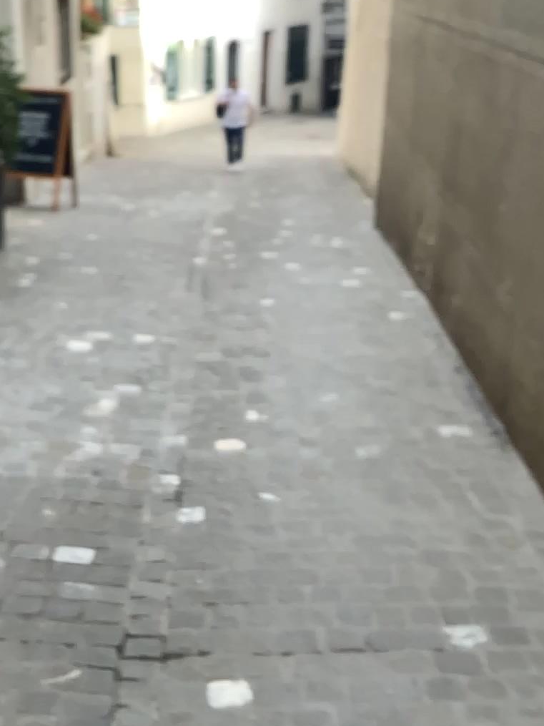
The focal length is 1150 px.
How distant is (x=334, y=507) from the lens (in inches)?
146

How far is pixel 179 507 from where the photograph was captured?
368 centimetres

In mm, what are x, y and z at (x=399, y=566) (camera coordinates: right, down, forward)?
(350, 559, 3303)

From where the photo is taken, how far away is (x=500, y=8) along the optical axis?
4.28m

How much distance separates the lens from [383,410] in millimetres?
4604

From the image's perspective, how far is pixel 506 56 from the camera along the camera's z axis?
13.9 ft

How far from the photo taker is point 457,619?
9.88ft

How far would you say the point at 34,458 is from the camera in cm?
400

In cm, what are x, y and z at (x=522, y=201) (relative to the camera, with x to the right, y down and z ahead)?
(83, -54, 385)

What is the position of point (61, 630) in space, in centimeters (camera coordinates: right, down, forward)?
(-53, 66, 294)

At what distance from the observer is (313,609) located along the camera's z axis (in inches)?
121

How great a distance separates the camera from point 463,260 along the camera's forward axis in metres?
4.94
